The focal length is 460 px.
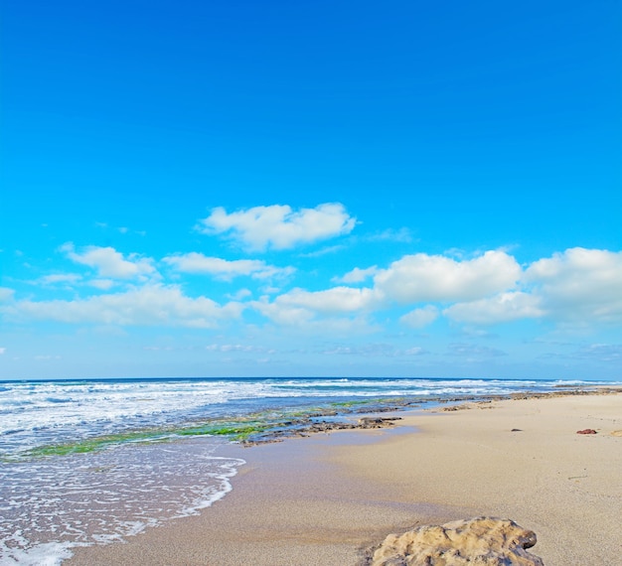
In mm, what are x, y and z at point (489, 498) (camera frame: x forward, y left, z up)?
(7027, -2736, -3315)

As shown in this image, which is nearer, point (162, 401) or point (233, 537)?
point (233, 537)

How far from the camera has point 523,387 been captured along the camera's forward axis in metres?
69.6

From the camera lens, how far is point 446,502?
6.93 m

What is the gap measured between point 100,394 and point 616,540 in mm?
43477

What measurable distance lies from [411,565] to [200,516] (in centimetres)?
349

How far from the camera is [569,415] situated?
19766 millimetres

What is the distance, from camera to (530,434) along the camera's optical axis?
554 inches

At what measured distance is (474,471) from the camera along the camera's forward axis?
8.97 metres

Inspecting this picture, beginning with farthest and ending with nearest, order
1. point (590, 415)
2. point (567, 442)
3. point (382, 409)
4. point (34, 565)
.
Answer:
point (382, 409) > point (590, 415) > point (567, 442) > point (34, 565)

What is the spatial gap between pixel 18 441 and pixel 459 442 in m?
13.1

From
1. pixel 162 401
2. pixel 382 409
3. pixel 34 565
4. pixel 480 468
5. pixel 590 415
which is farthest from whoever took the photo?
pixel 162 401

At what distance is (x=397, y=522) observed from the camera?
19.7ft

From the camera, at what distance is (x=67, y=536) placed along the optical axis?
5.79m

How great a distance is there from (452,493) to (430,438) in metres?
6.95

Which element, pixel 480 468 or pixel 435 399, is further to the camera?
pixel 435 399

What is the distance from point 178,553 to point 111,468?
223 inches

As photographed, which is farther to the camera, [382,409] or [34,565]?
[382,409]

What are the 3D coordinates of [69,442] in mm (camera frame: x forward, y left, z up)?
(13766, 7271, -4792)

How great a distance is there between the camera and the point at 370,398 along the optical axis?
1447 inches

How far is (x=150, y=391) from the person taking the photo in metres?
47.8

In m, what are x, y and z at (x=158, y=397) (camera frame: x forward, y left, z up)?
(36.31, 12.09, -9.10)

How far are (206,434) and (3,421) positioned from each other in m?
9.72
